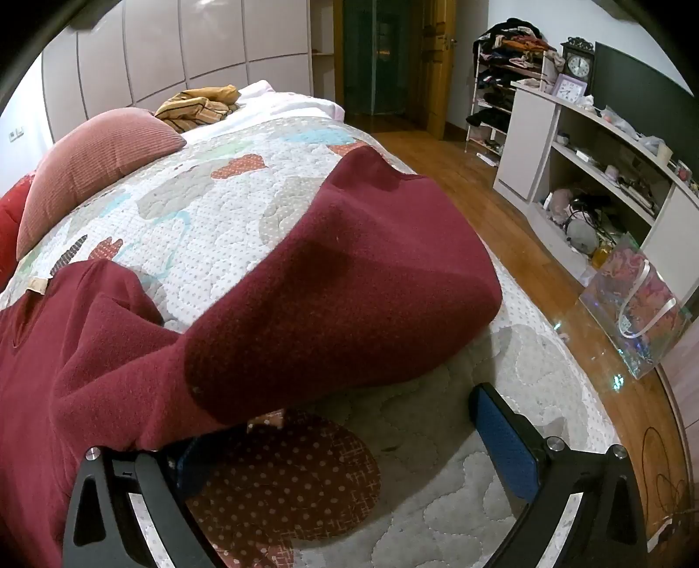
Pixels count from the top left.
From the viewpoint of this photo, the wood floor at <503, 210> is 117.7 centimeters away.
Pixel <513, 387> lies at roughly 10.2 centimeters from the camera.
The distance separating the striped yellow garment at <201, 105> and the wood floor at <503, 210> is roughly 137.9 centimeters.
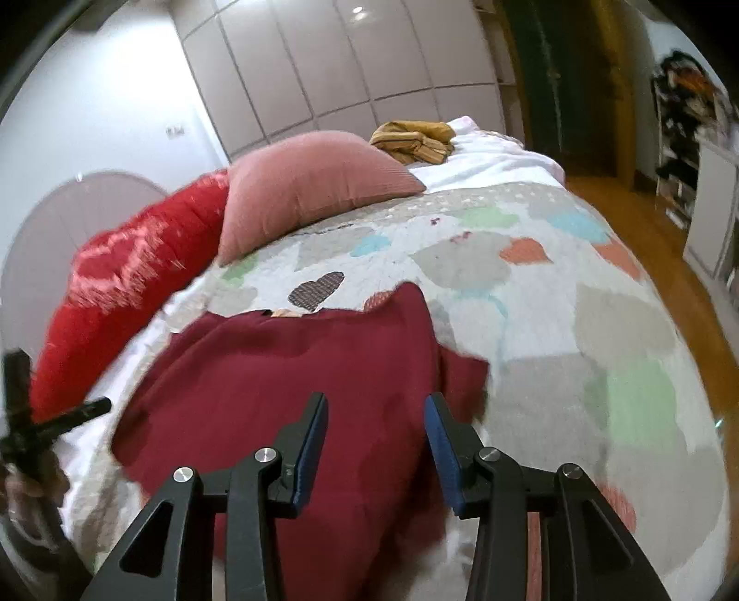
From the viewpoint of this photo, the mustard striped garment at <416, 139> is 63.2 centimeters away.
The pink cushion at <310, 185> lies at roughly 45.8 centimeters from the camera.
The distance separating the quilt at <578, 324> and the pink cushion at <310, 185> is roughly 46.2 centimeters.
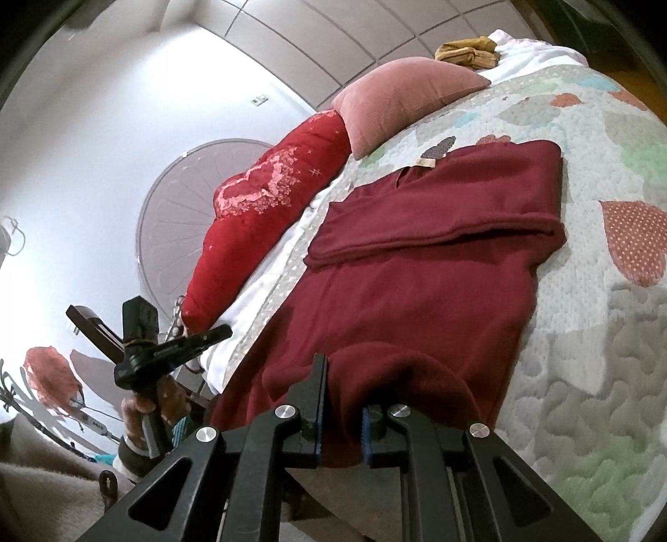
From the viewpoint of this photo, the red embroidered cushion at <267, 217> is 64.3 centimeters away.
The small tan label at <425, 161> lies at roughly 34.8 centimeters from the camera.
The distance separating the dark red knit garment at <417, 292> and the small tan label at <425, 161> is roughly 25.0 centimeters.
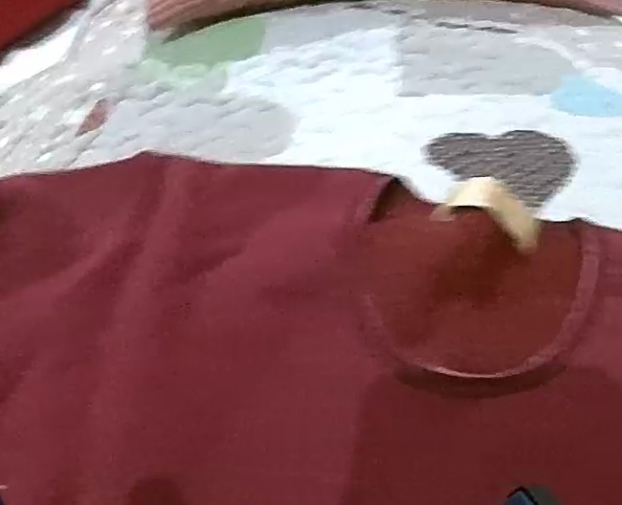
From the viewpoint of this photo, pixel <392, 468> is 16.3 centimeters away.
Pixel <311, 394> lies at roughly 18.2 centimeters from the camera.
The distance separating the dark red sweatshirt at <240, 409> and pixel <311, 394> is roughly 2.3 centimeters.
